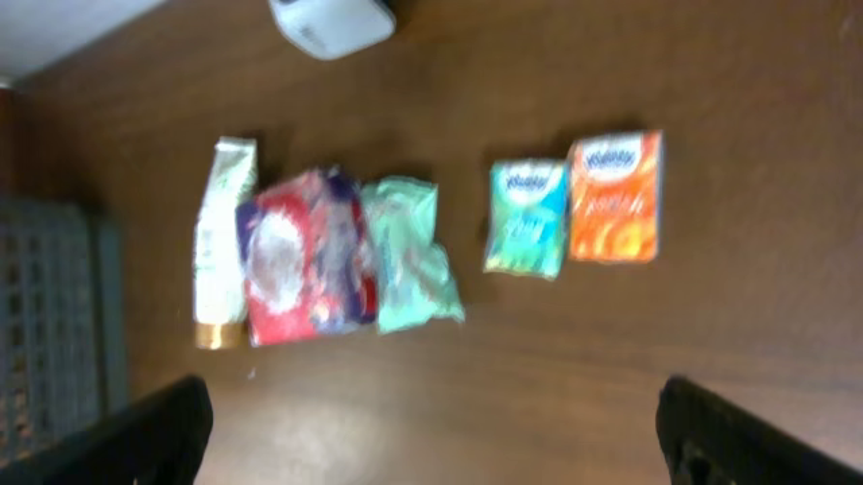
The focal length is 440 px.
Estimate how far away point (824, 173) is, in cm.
24.4
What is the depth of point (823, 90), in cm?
24.4
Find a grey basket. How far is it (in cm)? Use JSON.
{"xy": [61, 329], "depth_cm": 55.4}
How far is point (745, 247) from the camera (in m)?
0.263
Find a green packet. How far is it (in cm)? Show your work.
Location: (418, 291)
Edges: (400, 177), (421, 324)
Apparent size = sqrt((421 - 400)**2 + (324 - 177)**2) = 148 px
Actual size ~ 11.8 cm
Distance from the camera = focal length * actual size / apparent size = 440 * 11.8 / 148 = 35.1 cm
